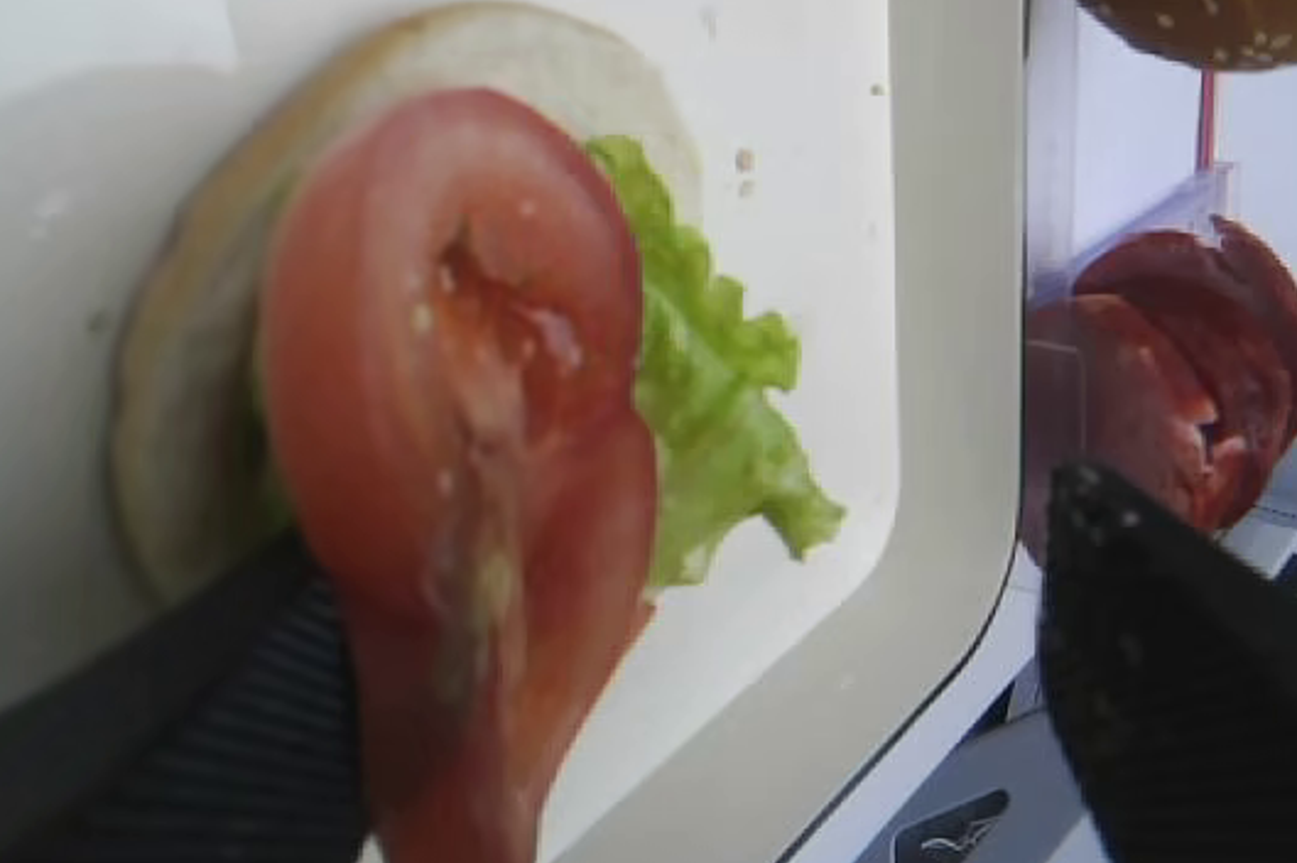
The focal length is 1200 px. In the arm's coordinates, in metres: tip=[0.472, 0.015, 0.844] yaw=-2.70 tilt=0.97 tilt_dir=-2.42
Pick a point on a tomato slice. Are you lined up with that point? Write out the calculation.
Tomato slice: pixel (454, 288)
Spot straight below the gripper: (379, 461)
Gap right in the image ≈ -0.024 m (as if seen from straight overhead; perspective puts the point's pixel right of the landing spot)
Gap up in the image ≈ 0.029 m
Image right, in the arm's axes = (cos(yaw), sin(yaw)) = (cos(-2.70), sin(-2.70)) = (-0.904, -0.427)
Image up, in the arm's axes = (-sin(yaw), cos(yaw)) = (0.427, -0.904)
Move = gap right · image right + gap up · image up = -0.024 · (-0.904, -0.427) + 0.029 · (0.427, -0.904) = (0.034, -0.016) m
Goal = tip + move = (0.472, 0.015) + (0.034, -0.016) = (0.506, -0.001) m
Distance to move = √(0.034² + (-0.016)²) = 0.038 m
Lined up (within 0.02 m)? 0.038 ≥ 0.02, so no
